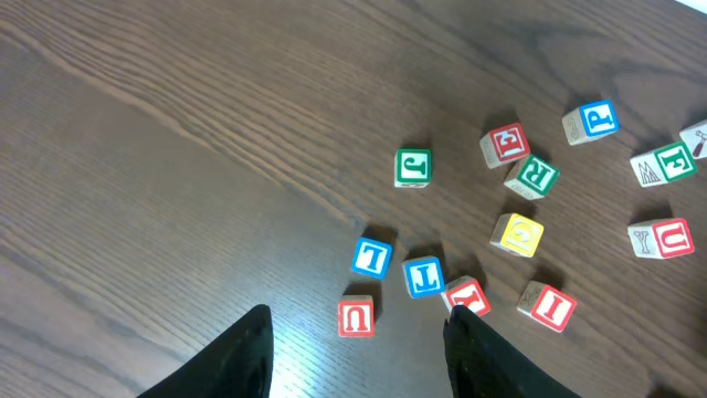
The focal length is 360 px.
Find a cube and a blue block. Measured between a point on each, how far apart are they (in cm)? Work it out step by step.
Cube: at (516, 233), depth ≈ 31.0 cm
Blue block: at (373, 252), depth ≈ 31.3 cm
Gap across the image ≈ 12.5 cm
Depth gap = 31.3 - 31.0 = 0.3 cm
Straight-line distance = √(gap across the image² + depth gap²) = √(12.5² + 0.3²) = 12.5 cm
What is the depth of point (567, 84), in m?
0.354
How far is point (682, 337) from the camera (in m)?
0.325
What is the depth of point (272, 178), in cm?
35.4
